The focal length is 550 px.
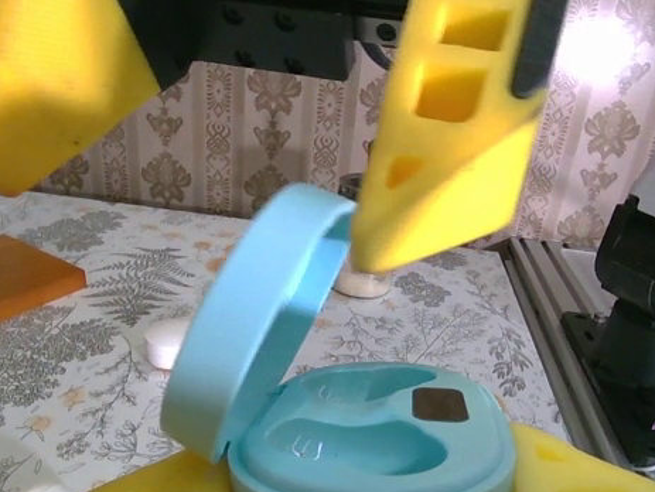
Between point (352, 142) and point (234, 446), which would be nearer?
point (234, 446)

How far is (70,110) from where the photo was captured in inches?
5.17

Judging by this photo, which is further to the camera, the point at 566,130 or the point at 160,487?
the point at 566,130

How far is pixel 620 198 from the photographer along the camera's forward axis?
27.03 inches

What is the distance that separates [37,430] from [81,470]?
0.158 feet

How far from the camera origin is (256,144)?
72.4 centimetres

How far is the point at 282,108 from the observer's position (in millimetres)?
701

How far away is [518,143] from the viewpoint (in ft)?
0.28

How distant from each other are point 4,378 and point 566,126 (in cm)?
63.2

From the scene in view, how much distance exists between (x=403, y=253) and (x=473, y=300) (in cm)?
48.6

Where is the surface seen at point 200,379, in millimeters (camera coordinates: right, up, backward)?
(-15, -16, -66)

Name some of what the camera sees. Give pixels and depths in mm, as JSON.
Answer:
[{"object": "light-blue case", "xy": [362, 465], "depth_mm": 75}]

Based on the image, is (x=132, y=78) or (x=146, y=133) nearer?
(x=132, y=78)

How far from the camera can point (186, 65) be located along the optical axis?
176 mm

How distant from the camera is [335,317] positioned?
1.648ft

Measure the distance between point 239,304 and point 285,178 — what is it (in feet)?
2.23

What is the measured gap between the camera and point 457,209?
3.59 inches

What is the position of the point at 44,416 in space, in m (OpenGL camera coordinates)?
(-0.181, -0.109, -0.361)
